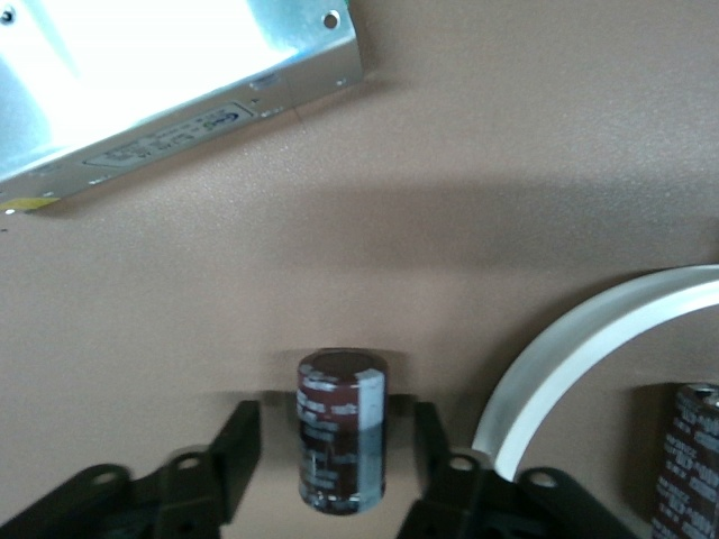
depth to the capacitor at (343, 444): 12.8 cm.
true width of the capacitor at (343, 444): 2.6 cm.
